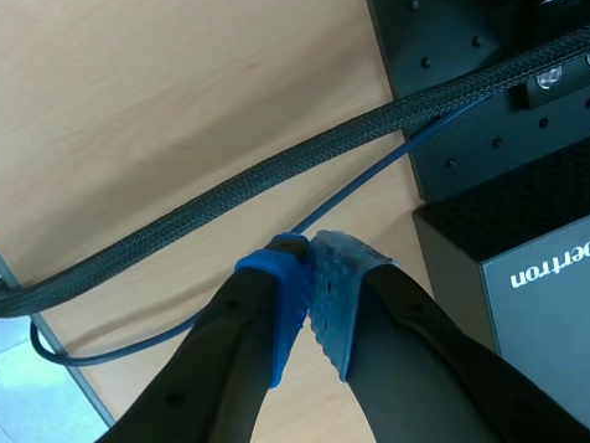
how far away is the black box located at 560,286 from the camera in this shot 25 centimeters or so.
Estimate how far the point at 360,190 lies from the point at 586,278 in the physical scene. ~12 centimeters
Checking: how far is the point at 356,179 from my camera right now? 28 centimeters.
